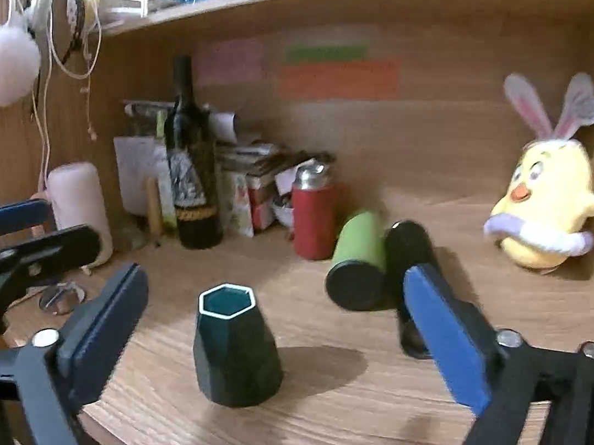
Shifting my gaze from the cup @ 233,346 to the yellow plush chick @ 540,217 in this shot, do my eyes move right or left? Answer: right
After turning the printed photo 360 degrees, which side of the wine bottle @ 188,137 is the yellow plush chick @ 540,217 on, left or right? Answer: right
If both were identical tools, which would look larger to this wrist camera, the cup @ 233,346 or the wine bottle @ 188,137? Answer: the cup
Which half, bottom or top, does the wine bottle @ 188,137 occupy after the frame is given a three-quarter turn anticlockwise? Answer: top
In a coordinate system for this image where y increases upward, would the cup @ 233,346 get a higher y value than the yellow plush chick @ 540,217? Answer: no
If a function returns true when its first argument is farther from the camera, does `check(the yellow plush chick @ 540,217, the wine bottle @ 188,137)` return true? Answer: no
